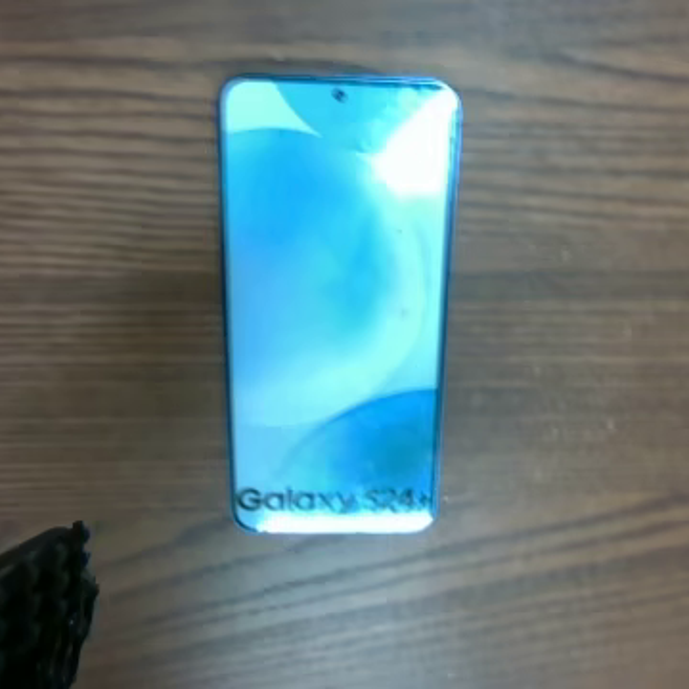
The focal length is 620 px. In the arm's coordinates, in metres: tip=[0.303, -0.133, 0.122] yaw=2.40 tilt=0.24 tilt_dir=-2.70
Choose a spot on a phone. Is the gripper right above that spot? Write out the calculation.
Phone: pixel (337, 142)
Going straight down, the gripper lands at: (352, 361)
Gap right in the picture ≈ -0.004 m
Gap up in the picture ≈ 0.071 m
Picture right, in the arm's axes = (cos(yaw), sin(yaw)) = (cos(2.40), sin(2.40)) = (-0.737, 0.675)
Picture up, in the arm's axes = (-sin(yaw), cos(yaw)) = (-0.675, -0.737)
Move = gap right × picture right + gap up × picture up = -0.004 × (-0.737, 0.675) + 0.071 × (-0.675, -0.737) = (-0.045, -0.055) m
Target = tip + move = (0.303, -0.133) + (-0.045, -0.055) = (0.258, -0.188) m
Distance to move = √((-0.045)² + (-0.055)²) = 0.071 m
Lined up (within 0.02 m)? 0.071 ≥ 0.02, so no
